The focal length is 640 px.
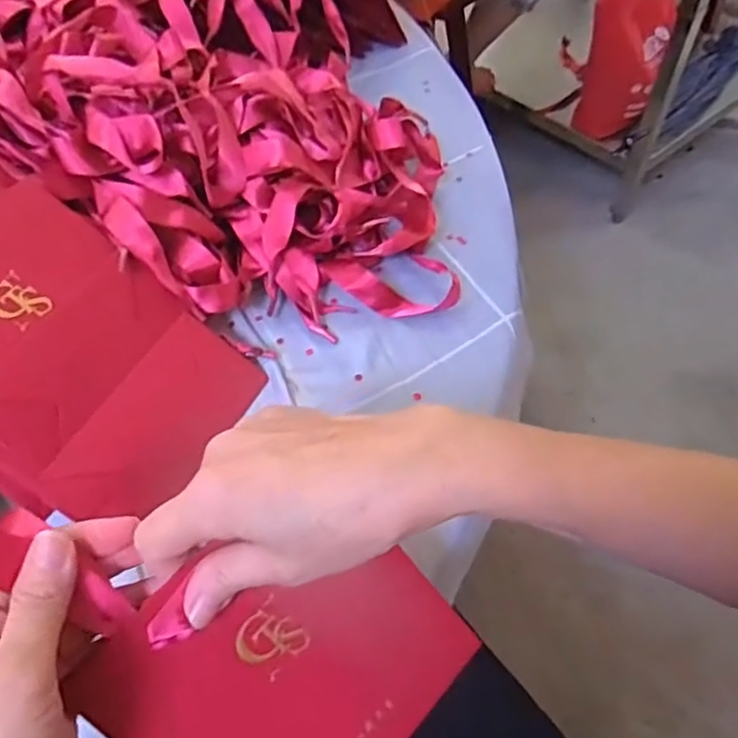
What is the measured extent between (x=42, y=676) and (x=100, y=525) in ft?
0.204

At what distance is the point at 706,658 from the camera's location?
103.4cm

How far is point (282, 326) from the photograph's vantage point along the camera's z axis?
1.505 ft

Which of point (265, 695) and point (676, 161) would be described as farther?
point (676, 161)

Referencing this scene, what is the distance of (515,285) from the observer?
0.474 meters

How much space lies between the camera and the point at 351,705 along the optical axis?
0.291 meters

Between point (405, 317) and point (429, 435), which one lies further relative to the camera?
point (405, 317)

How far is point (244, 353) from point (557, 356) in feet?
4.381

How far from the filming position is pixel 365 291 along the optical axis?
452 millimetres

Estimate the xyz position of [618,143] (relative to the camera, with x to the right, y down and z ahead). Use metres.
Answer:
(0.627, -0.565, 1.680)

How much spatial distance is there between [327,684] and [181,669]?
0.068 meters

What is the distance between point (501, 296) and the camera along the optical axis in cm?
47.2

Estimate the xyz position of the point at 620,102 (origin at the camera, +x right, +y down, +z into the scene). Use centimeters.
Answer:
(61.3, -64.7, 163.2)

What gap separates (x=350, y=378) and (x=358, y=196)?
137 millimetres

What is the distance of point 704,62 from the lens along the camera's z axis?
1.747 m

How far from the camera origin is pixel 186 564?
258 millimetres

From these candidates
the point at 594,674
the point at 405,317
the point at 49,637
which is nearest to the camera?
the point at 49,637

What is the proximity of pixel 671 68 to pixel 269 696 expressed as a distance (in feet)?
5.152

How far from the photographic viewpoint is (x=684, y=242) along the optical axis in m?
1.955

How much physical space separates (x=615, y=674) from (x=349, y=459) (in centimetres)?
109.9

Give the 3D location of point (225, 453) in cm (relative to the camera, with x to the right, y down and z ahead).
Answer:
(-5.2, 3.1, 23.0)

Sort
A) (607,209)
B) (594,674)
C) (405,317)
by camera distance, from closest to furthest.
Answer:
(405,317), (594,674), (607,209)

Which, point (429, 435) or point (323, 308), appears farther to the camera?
point (323, 308)
